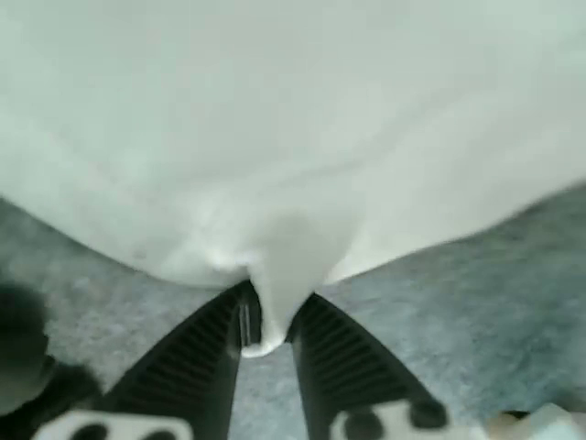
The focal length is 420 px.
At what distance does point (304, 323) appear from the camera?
11.1 cm

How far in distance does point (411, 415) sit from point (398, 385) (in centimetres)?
1.1

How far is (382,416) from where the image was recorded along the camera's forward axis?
7.6cm

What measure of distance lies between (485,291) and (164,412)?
0.143 meters

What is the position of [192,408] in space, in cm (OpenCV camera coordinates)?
(-1.8, 3.8, 8.4)

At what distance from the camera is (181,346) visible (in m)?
0.099

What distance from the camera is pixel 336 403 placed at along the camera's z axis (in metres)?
0.086

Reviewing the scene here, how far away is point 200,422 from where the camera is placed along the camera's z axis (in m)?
0.082

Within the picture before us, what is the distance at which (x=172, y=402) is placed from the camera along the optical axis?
0.277 feet

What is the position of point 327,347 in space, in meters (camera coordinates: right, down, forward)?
(0.011, 0.032, 0.102)

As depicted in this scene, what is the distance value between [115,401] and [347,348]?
0.169 ft

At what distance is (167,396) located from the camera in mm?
86

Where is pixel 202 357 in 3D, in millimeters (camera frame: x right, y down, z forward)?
(-19, 32, 97)

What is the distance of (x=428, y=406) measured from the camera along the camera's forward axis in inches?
3.08

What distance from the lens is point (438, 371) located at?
0.197 m
